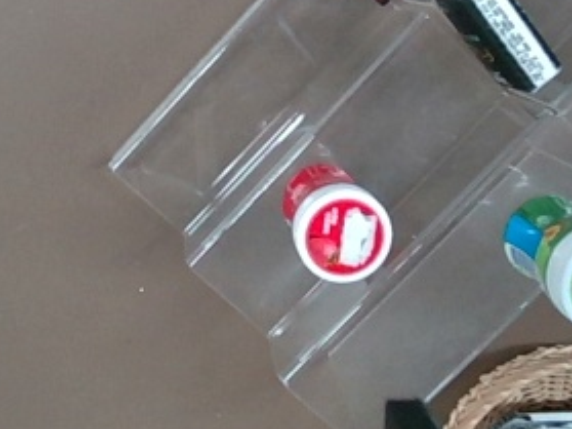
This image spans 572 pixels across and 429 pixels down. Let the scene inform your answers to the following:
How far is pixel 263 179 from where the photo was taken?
1.942ft

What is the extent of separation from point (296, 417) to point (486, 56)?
330mm

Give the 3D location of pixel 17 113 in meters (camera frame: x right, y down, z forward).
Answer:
(-0.200, -0.074, 0.587)

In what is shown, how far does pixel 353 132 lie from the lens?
604 mm

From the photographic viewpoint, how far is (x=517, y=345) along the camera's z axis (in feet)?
2.20

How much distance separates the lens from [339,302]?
55.5 centimetres

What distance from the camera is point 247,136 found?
1.972 feet

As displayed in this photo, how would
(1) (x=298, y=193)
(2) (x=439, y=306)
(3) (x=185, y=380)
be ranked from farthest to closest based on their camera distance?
(3) (x=185, y=380) → (2) (x=439, y=306) → (1) (x=298, y=193)

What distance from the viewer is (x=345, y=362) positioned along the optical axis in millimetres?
576

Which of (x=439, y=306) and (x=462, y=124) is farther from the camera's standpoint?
(x=462, y=124)

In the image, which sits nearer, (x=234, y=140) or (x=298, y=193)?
(x=298, y=193)

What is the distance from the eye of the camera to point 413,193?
62.1 cm

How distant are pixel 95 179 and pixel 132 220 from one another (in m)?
0.04

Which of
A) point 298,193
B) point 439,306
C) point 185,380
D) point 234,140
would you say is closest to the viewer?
point 298,193

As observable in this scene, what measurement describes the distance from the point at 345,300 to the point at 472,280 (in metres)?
0.08

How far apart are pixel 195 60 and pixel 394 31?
5.73 inches

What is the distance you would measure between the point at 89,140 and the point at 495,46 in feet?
0.98

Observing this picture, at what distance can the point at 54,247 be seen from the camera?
61.5cm

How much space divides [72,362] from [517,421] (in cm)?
33.6

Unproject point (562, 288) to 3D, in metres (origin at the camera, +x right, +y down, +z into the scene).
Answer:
(0.130, 0.034, 0.407)

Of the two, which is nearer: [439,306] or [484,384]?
[439,306]

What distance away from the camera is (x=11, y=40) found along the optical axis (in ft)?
1.88

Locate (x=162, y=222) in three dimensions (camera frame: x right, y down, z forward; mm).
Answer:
(-94, 6, 620)
